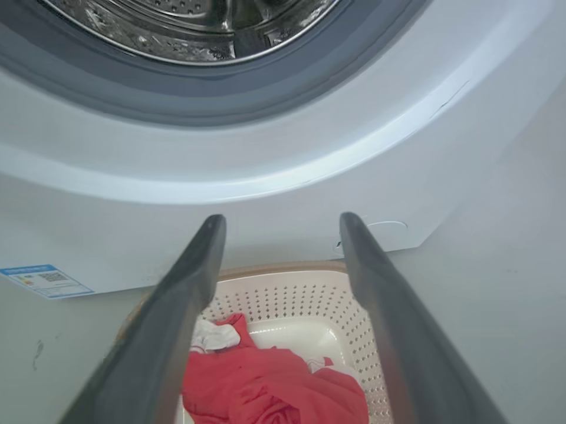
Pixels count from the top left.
(1) Give the depth of the spot at pixel (302, 253) relative to the camera. Tell me briefly.
Solution: 439mm, roughly.
(2) Which one is less deep in the scene, the spot at pixel (14, 383) or the spot at pixel (81, 146)? Tell me briefly.
Solution: The spot at pixel (81, 146), I think.
(3) camera to the spot at pixel (503, 105) distance pls
Tell me briefly.
Solution: 250mm or so.
(4) Quick one: the spot at pixel (33, 351) or the spot at pixel (437, 111), which is farther out from the camera? Tell me briefly.
Solution: That would be the spot at pixel (33, 351).
(5) In three-dimensional space, how far apart are the spot at pixel (81, 146) and the spot at pixel (33, 351)? Tell me briefly.
Solution: Straight line: 379mm.
(6) Report the depth value at the spot at pixel (421, 202). Tell me briefly.
Solution: The spot at pixel (421, 202) sits about 370mm away.
